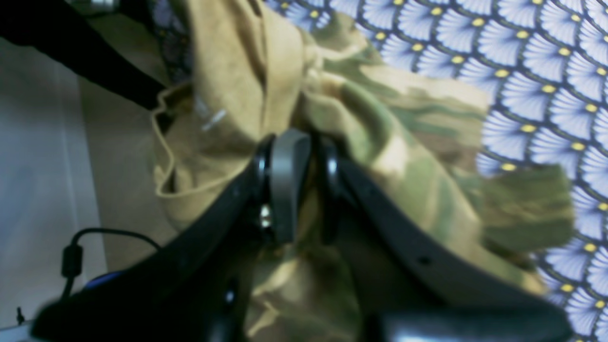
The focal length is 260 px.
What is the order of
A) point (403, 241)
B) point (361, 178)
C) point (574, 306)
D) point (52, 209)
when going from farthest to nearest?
1. point (52, 209)
2. point (574, 306)
3. point (361, 178)
4. point (403, 241)

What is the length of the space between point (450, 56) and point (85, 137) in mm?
1600

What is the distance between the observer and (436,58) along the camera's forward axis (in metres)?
0.175

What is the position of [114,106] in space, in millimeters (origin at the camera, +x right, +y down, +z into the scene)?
(-898, -309, 1223)

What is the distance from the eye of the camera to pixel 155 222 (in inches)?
44.16

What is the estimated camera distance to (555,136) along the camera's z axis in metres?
0.155

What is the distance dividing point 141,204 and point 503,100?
1311 mm

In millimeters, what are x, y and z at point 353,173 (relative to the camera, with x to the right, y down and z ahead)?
(17, 1, 90)

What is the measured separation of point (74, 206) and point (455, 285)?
1544 millimetres

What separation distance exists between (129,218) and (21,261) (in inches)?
14.23

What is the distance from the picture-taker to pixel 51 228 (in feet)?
3.466

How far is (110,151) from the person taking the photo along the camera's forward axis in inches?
47.67

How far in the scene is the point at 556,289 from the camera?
0.151 meters

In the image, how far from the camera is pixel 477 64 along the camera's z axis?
0.169 metres

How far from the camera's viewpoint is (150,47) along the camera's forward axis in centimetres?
115.6

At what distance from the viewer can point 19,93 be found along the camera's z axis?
1.144 metres

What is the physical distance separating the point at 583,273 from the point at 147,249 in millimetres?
1300

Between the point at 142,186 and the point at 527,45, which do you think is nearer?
the point at 527,45

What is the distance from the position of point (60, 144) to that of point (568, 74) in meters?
1.683

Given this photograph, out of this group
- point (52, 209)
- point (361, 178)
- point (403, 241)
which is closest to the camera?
point (403, 241)

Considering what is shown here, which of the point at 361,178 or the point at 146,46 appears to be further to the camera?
the point at 146,46

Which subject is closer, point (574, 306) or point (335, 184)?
point (335, 184)

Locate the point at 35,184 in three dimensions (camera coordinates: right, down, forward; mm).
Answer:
(-1125, 53, 1074)
